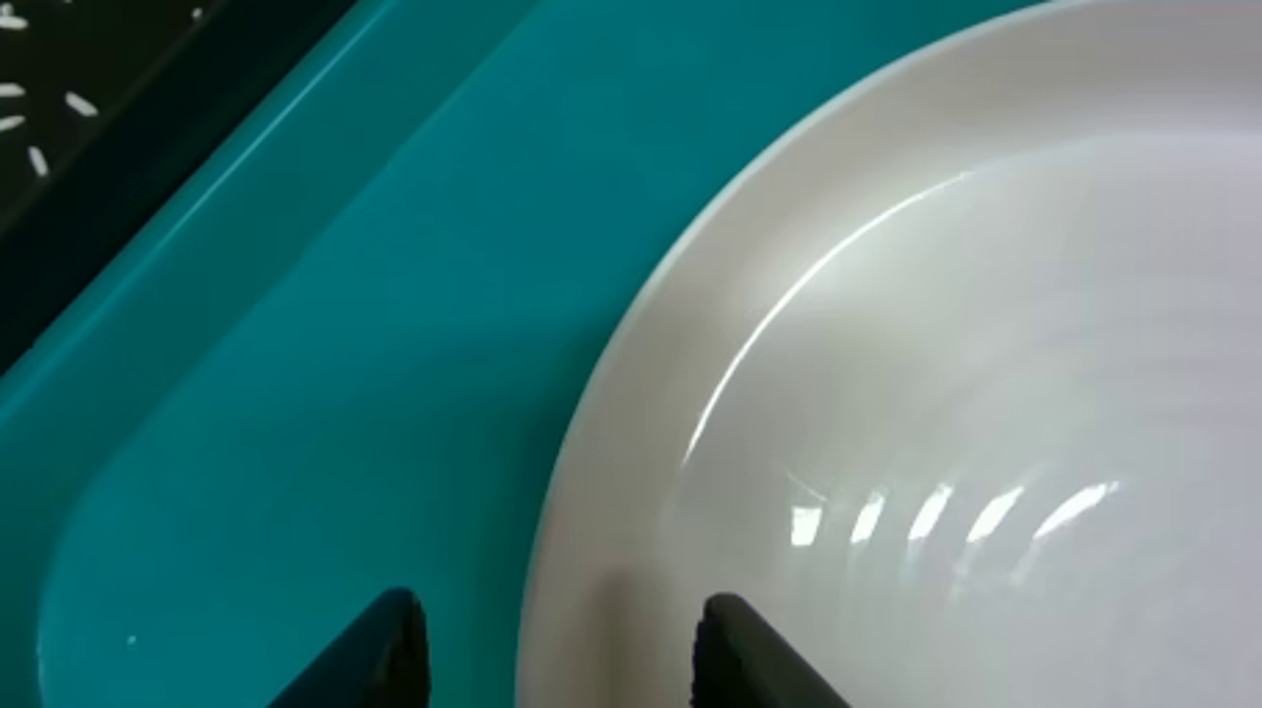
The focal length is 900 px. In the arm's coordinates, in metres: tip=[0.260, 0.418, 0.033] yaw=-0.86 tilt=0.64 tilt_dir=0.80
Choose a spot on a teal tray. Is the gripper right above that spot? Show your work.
Teal tray: at (261, 443)
Going straight down, the gripper lands at: (571, 608)
Offset right in the image ≈ -0.049 m
Offset up in the image ≈ 0.023 m
Image right, in the arm's axes = (cos(yaw), sin(yaw)) = (cos(-0.86), sin(-0.86)) = (0.652, -0.758)
Image up, in the arm's axes = (-sin(yaw), cos(yaw)) = (0.758, 0.652)
Move = offset right × image right + offset up × image up = -0.049 × (0.652, -0.758) + 0.023 × (0.758, 0.652) = (-0.015, 0.052) m
New position = tip + move = (0.260, 0.418) + (-0.015, 0.052) = (0.245, 0.470) m
Length of the move = √((-0.015)² + 0.052²) = 0.054 m
Lined up (within 0.02 m)? 0.054 ≥ 0.02, so no
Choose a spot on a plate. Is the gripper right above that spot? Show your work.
Plate: at (1017, 399)
Going straight down, the gripper lands at: (571, 608)
Offset right in the image ≈ 0.064 m
Offset up in the image ≈ 0.029 m
Image right, in the arm's axes = (cos(yaw), sin(yaw)) = (cos(-0.86), sin(-0.86)) = (0.652, -0.758)
Image up, in the arm's axes = (-sin(yaw), cos(yaw)) = (0.758, 0.652)
Move = offset right × image right + offset up × image up = 0.064 × (0.652, -0.758) + 0.029 × (0.758, 0.652) = (0.064, -0.030) m
New position = tip + move = (0.260, 0.418) + (0.064, -0.030) = (0.324, 0.388) m
Length of the move = √(0.064² + (-0.030)²) = 0.071 m
Lined up (within 0.02 m)? 0.071 ≥ 0.02, so no
